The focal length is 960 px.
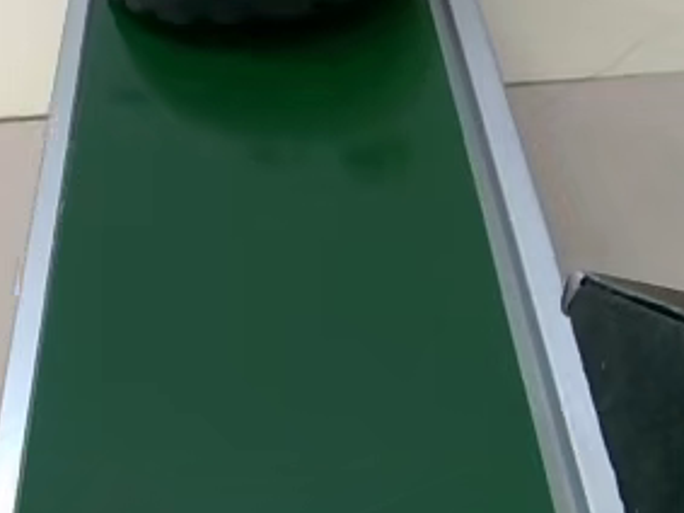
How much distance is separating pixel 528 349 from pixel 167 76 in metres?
0.10

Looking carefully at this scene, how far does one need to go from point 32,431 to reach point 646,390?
9.6cm

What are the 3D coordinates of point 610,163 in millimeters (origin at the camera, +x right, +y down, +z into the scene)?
(68, -24, 261)

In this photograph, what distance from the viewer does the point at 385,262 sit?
0.538 ft

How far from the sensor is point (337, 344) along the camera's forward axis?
0.504 feet

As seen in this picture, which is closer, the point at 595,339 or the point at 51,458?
the point at 595,339

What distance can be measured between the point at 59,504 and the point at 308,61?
107mm

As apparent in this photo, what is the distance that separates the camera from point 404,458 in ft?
0.46

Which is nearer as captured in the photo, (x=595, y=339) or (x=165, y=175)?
(x=595, y=339)

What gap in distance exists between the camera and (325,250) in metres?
0.17

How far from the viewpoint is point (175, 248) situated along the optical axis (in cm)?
17.1

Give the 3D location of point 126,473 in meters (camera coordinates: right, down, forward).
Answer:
(-0.032, 0.033, 0.141)

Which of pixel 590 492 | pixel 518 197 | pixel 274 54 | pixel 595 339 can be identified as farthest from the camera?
pixel 274 54

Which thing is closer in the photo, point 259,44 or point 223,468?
point 223,468

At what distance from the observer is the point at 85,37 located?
22.1 centimetres

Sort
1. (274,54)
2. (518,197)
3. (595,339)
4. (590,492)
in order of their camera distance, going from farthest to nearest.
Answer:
1. (274,54)
2. (518,197)
3. (590,492)
4. (595,339)

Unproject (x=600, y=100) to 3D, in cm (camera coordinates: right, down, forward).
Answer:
(7.0, -4.3, 27.8)

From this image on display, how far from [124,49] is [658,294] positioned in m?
0.15

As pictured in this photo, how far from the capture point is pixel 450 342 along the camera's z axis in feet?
0.50

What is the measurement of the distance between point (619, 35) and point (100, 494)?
0.22 metres

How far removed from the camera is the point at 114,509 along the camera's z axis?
0.14 metres

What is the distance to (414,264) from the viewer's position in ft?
0.54

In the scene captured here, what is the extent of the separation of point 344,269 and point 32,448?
0.06 metres
